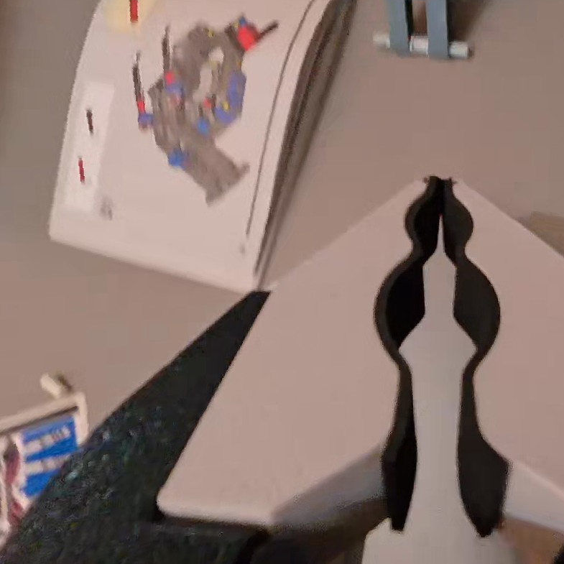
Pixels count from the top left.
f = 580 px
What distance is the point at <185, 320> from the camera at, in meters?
0.247 m from the camera.
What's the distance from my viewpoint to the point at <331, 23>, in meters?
That's 0.234 m.
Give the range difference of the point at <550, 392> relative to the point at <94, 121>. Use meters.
Depth difference is -0.195 m.
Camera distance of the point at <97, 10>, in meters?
Approximately 0.271 m.
